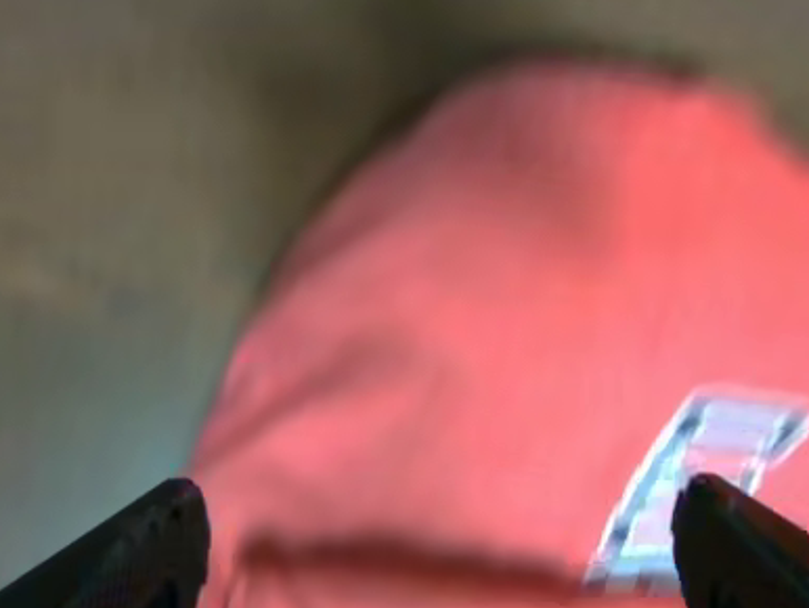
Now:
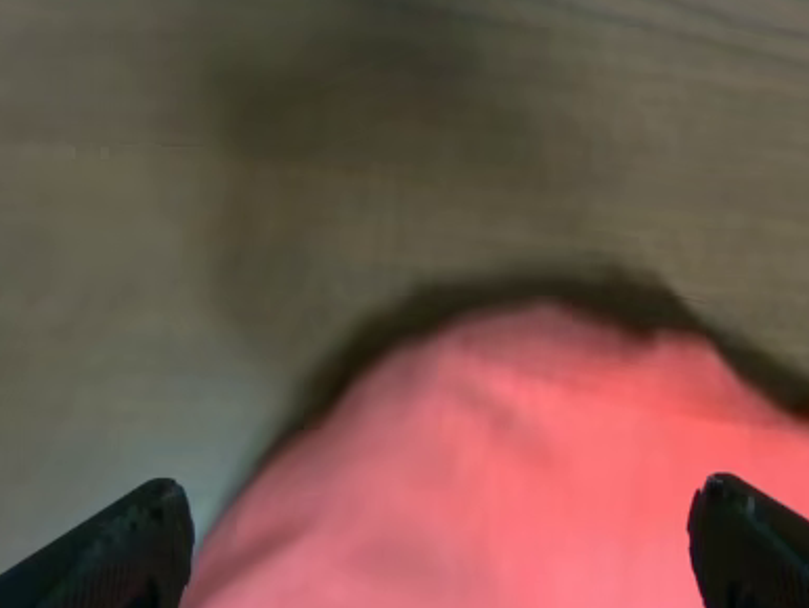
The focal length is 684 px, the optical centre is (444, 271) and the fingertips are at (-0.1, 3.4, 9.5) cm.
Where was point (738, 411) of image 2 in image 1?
[781, 180]
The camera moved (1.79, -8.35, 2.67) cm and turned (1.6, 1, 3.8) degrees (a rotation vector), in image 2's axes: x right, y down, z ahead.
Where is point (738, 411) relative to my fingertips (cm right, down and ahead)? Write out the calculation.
In image 1: (781, 180)
Lens distortion: small
With the camera's turn undone = (781, 180) rotated by (-1.6, -1, -3.8) degrees = (759, 179)
Parallax in y = 179 - 411 = -232 px
Pixels from centre = 179 - 271 = -92 px
Depth = (focal length * move down - pixels from centre * move ahead) / parallax = (684 * (-8.35) - (-92) * 2.67) / (-232) = (-5711.4 - (-245.64)) / (-232) = -5465.76 / (-232) = 23.6 cm
Right of the camera = (x - centre x) * depth / focal length = (738 - 444) * 23.6 / 684 = 10.1 cm
Down from the camera = (y - centre y) * depth / focal length = (411 - 271) * 23.6 / 684 = 4.8 cm
Offset = (right, down, depth) - fingertips = (10.1, 4.8, 23.6) - (-0.1, 3.4, 9.5) = (10.2, 1.4, 14.1) cm
Is that point where the fingertips would close? no
